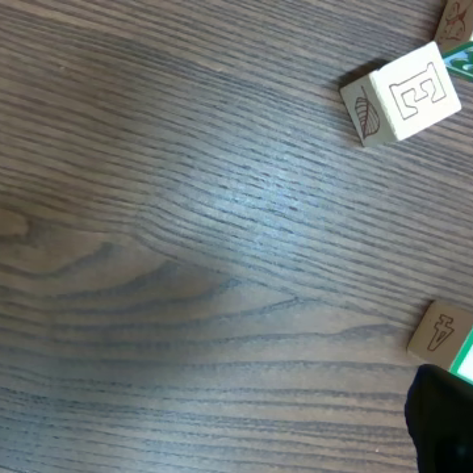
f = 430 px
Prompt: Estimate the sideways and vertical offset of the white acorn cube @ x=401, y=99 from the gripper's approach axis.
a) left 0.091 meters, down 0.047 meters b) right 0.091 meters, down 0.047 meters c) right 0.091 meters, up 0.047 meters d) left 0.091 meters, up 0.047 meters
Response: c) right 0.091 meters, up 0.047 meters

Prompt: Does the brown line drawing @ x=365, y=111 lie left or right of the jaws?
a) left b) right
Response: b) right

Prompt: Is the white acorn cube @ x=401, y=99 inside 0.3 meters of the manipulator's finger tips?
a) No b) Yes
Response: b) Yes

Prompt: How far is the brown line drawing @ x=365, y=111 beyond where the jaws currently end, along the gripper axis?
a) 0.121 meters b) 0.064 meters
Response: a) 0.121 meters

